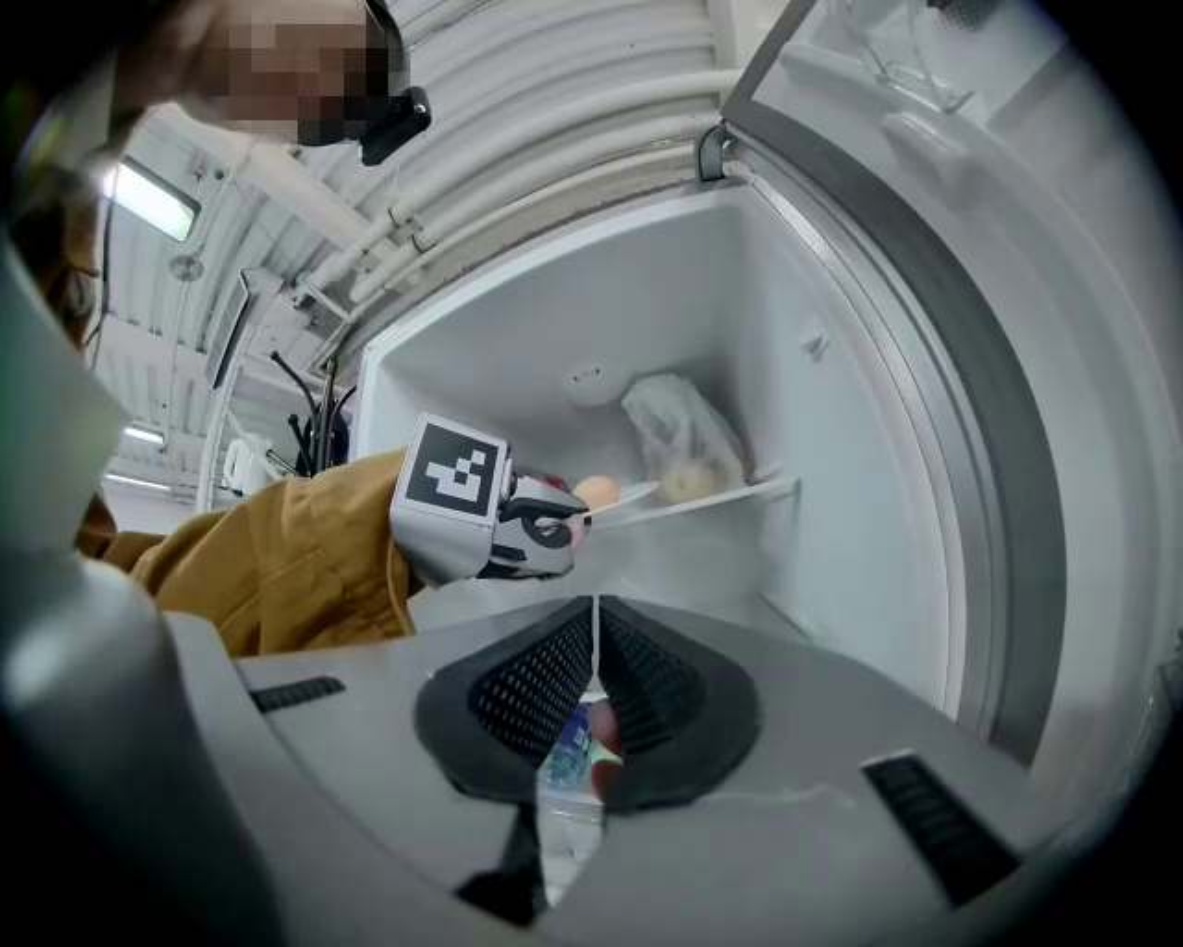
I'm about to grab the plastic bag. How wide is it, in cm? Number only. 13.3
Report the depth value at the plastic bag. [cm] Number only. 38.4
